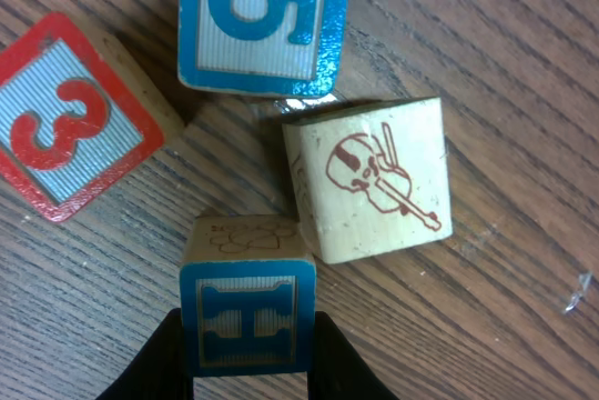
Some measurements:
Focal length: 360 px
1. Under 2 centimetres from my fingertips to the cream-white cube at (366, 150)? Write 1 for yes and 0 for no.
0
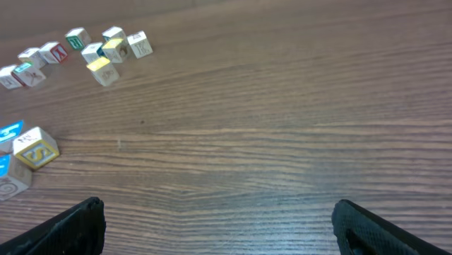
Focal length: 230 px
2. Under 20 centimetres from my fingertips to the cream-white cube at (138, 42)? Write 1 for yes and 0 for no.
0
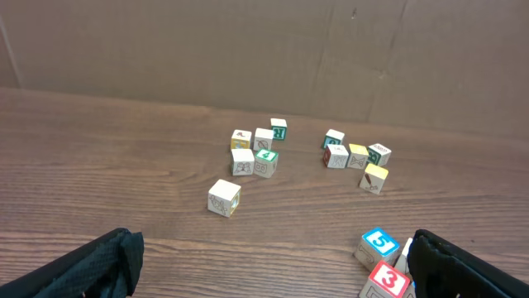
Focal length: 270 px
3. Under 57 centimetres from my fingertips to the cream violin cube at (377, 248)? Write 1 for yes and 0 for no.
1
